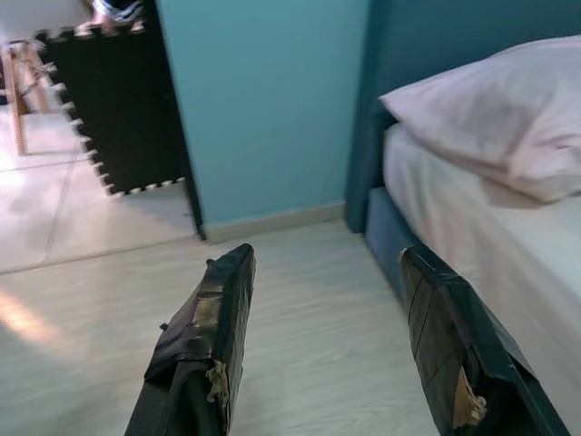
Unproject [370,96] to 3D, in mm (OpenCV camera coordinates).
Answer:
(184, -259, 826)

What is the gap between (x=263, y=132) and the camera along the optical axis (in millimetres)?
905

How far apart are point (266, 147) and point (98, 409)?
0.70m

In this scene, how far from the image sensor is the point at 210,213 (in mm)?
1043

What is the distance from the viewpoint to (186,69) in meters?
0.78

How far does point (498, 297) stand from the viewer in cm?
56.2

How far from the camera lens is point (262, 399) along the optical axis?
2.606 ft

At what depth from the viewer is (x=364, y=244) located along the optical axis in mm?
1097

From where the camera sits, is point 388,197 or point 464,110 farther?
point 388,197

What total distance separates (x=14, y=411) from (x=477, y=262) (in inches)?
38.58

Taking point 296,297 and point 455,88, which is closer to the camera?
point 455,88

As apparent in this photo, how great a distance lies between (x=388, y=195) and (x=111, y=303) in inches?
29.79

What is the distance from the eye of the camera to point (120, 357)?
85.6 centimetres

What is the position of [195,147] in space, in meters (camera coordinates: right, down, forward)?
(-0.225, -0.157, 0.895)

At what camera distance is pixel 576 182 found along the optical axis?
51.8 cm

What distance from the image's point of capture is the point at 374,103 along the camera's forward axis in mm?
823

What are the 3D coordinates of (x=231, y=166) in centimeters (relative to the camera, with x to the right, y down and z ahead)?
(-14.8, -11.8, 95.1)

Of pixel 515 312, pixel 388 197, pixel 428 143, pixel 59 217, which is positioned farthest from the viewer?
pixel 59 217

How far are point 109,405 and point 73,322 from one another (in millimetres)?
242

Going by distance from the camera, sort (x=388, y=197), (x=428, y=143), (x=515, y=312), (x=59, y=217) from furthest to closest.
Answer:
(x=59, y=217) → (x=388, y=197) → (x=428, y=143) → (x=515, y=312)

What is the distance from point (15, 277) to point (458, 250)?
1130mm

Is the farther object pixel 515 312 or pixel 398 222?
pixel 398 222

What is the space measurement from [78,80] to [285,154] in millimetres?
538
